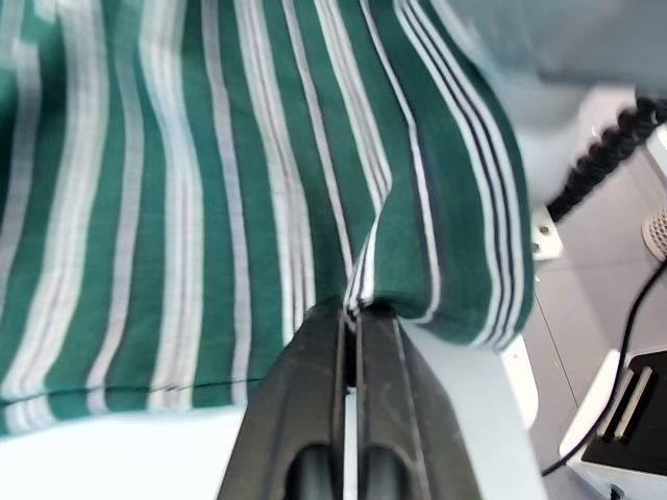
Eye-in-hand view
Identify whichever of pixel x=390, y=275 and pixel x=324, y=194 lies farther from the camera. -> Pixel x=324, y=194.
The cloth at x=354, y=239 — depth? -> Roughly 10.4 cm.
Does pixel x=451, y=372 lie beyond 7 cm of the camera? -> Yes.
distance from camera to pixel x=401, y=208? -> Roughly 9.9 cm.
how far away is pixel x=303, y=259 from the camera in this shot -> Roughly 10.1 cm.
Depth of pixel x=245, y=170 from the viewer? -> Roughly 11.2 cm.
How far into the scene is pixel x=24, y=215, counting from the camera? -> Roughly 10.0 cm.
